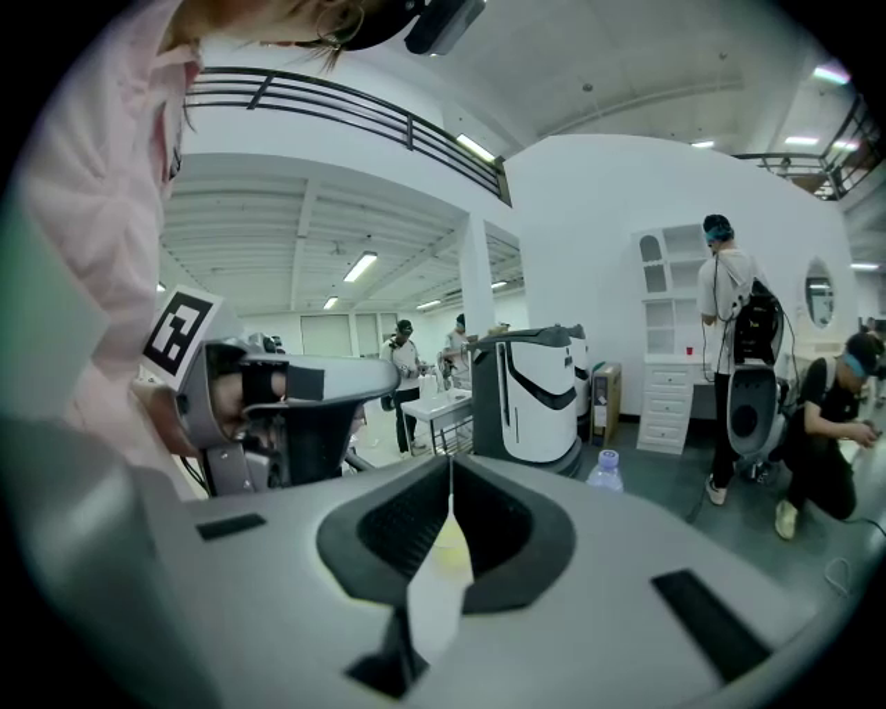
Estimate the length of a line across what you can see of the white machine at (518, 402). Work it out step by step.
Real size ≈ 68.0 cm
Edges: (473, 404), (574, 400)
Apparent size = sqrt((574 - 473)^2 + (404 - 400)^2) = 101 px
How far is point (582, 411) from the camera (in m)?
1.659
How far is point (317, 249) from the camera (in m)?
2.487
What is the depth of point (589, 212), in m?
1.766
